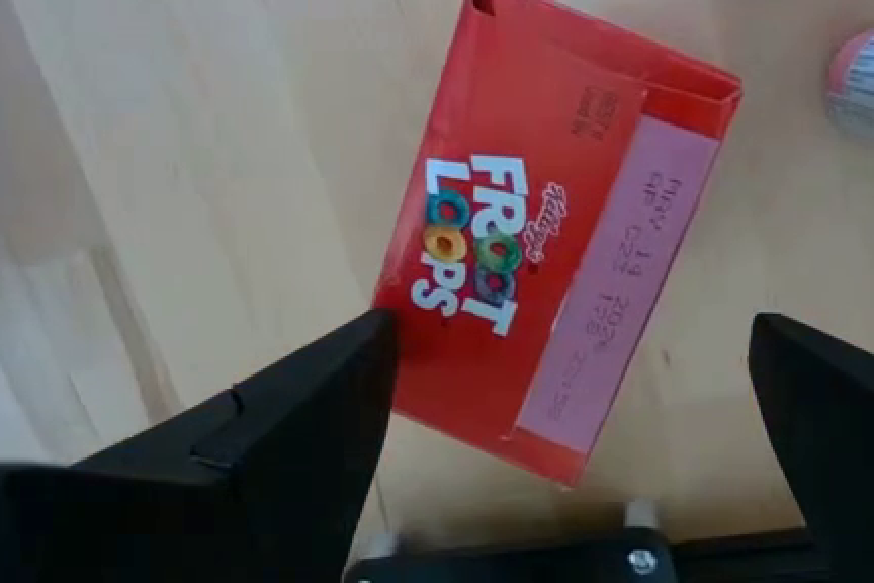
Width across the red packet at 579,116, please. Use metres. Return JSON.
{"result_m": 0.041}
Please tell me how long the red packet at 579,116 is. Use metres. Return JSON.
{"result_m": 0.071}
